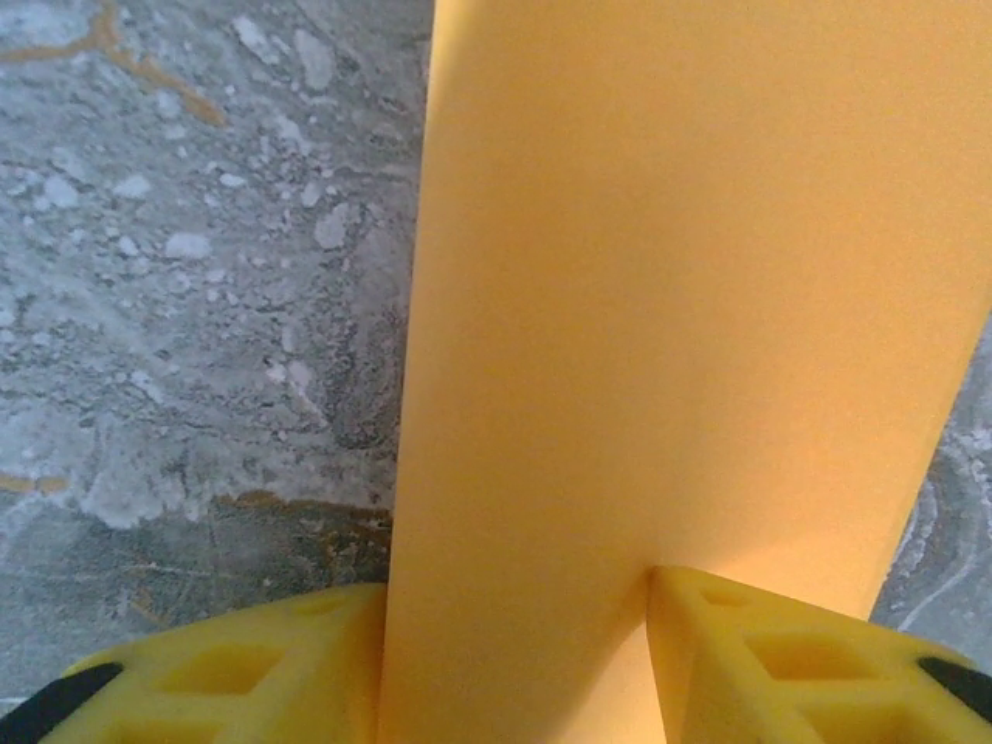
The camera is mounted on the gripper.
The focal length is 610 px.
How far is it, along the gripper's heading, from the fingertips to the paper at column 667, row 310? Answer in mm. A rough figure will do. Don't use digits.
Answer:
five millimetres
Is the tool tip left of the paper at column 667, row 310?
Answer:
yes
